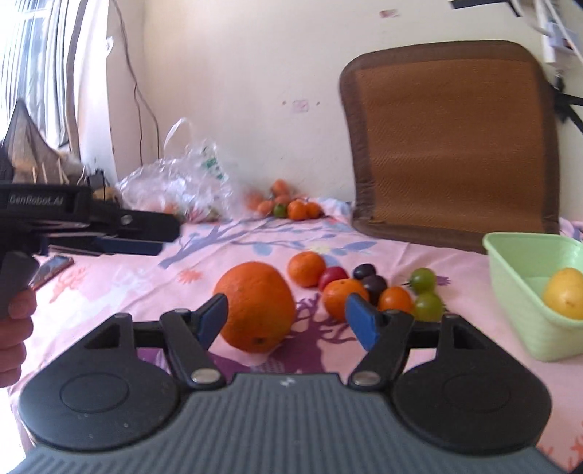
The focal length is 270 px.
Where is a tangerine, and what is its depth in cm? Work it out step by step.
Position in the image: (306, 267)
Opposite edges: (297, 284), (314, 252)
Apparent span = sqrt((314 - 297)**2 + (284 - 252)**2) = 36 px
Physical span ~ 3.8 cm
Distance from the camera = focal length * physical span / apparent span = 270 * 3.8 / 36 = 28.5 cm
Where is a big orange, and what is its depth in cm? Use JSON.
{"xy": [262, 305], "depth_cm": 17.7}
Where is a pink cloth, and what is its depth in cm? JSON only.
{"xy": [144, 287], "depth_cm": 29.9}
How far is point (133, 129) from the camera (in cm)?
74.2
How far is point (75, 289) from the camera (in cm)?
29.2
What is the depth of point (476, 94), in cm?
30.8
